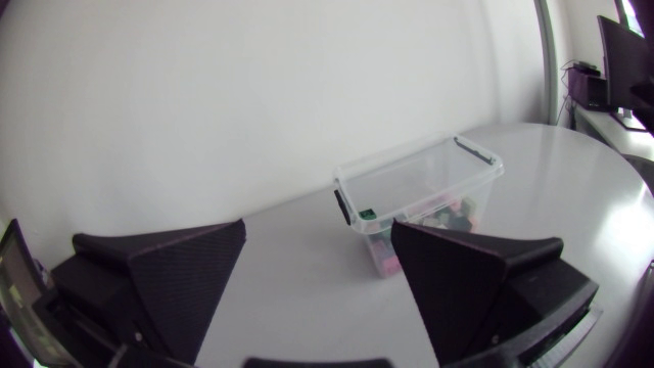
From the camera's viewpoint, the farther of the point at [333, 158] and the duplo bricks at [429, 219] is the point at [333, 158].
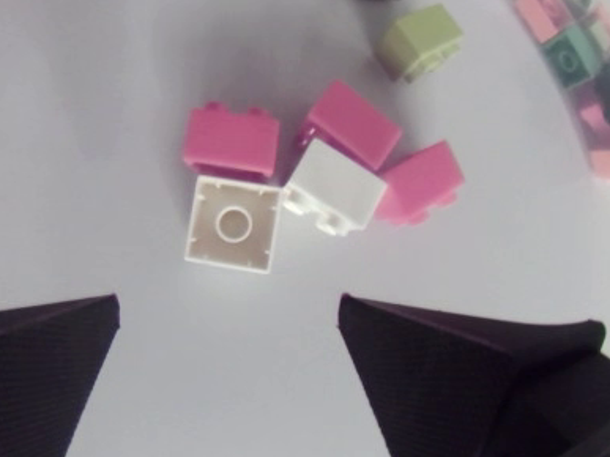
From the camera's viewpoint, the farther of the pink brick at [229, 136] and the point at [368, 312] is the pink brick at [229, 136].
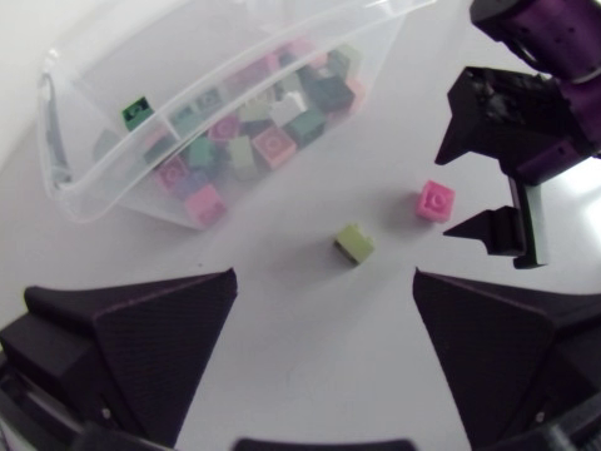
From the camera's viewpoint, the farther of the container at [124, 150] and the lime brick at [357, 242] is the lime brick.
